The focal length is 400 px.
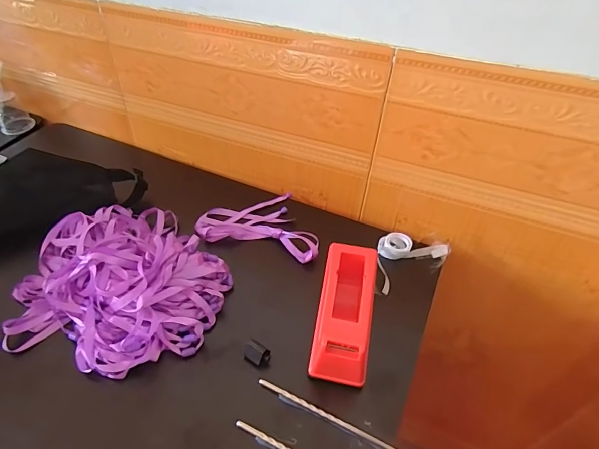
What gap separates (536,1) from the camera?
41.2 centimetres

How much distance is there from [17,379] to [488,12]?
0.660 meters

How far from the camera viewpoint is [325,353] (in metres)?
0.410

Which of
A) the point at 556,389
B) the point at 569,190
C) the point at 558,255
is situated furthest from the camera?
the point at 556,389

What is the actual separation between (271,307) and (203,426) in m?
0.168

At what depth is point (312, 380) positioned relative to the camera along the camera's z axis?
1.473 feet

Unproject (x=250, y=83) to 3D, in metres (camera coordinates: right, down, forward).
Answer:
(-0.073, -0.208, 0.584)

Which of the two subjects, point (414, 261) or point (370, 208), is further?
point (370, 208)

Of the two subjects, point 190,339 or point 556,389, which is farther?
point 556,389

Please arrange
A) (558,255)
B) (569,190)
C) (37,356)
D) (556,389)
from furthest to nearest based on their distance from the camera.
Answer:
(556,389) > (558,255) > (569,190) > (37,356)

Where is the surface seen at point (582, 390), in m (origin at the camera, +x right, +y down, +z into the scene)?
(0.488, 0.289, 0.741)

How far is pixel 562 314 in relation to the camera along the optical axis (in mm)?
642

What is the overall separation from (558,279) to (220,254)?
1.580 feet

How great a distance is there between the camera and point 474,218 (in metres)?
0.589

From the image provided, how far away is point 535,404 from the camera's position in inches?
31.73

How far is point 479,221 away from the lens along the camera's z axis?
0.590 metres

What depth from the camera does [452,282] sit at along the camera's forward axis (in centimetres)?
66.7

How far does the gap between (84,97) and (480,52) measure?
2.574ft

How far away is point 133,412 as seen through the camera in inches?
16.24

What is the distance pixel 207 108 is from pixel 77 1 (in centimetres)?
25.9

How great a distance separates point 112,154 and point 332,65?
0.628m

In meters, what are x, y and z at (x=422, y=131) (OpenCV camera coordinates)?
(0.157, -0.120, 0.532)
